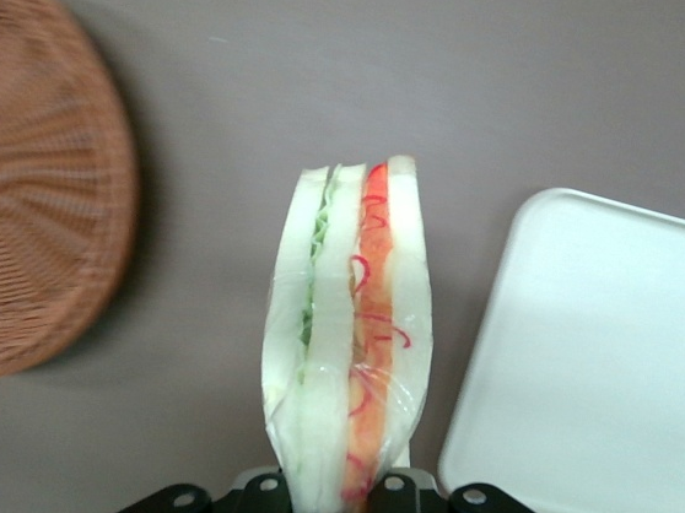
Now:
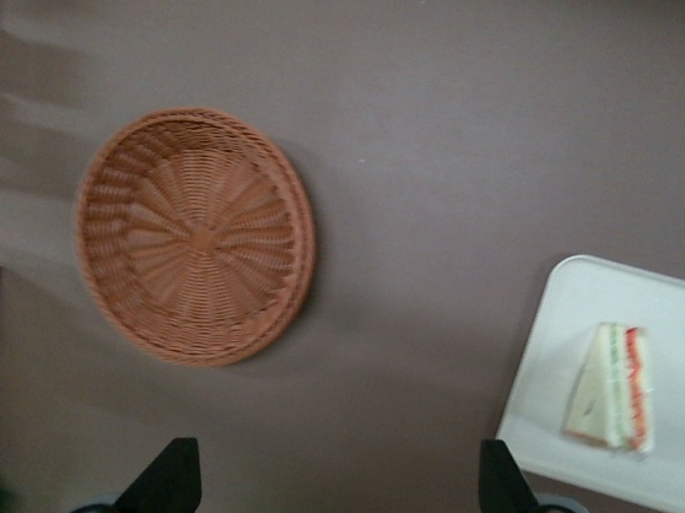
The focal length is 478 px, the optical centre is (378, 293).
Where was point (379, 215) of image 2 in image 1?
[251, 129]
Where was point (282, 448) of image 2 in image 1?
[129, 488]
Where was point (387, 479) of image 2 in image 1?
out of view
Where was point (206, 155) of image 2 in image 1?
out of view
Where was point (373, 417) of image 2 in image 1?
[260, 439]
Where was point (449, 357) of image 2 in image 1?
hidden
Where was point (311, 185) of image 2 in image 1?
[136, 81]
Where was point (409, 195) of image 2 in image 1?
[296, 97]
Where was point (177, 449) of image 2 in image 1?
on the gripper
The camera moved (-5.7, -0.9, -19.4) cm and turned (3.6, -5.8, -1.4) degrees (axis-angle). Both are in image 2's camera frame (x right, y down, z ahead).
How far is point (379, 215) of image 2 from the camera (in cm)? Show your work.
In image 1: (251, 129)
Lens distortion: small
Corrected for the turn = (251, 129) rotated by (-3.6, 5.8, 1.4) degrees = (307, 163)
Disparity in x = 307 - 379 = -72 px
Pixels from centre = 307 - 378 = -71 px
Depth = (focal length * move right - pixels from centre * move ahead) / disparity = (478 * (-5.7) - (-71) * (-19.4)) / (-72) = (-2724.6 - 1377.4) / (-72) = -4102 / (-72) = 57.0 cm
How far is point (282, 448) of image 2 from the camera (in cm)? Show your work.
In image 1: (129, 488)
Lens distortion: small
Corrected for the turn = (129, 488) rotated by (-3.6, 5.8, 1.4) degrees = (177, 508)
Disparity in x = 177 - 282 = -105 px
Pixels from centre = 177 - 378 = -201 px
Depth = (focal length * move right - pixels from centre * move ahead) / disparity = (478 * (-5.7) - (-201) * (-19.4)) / (-105) = (-2724.6 - 3899.4) / (-105) = -6624 / (-105) = 63.1 cm
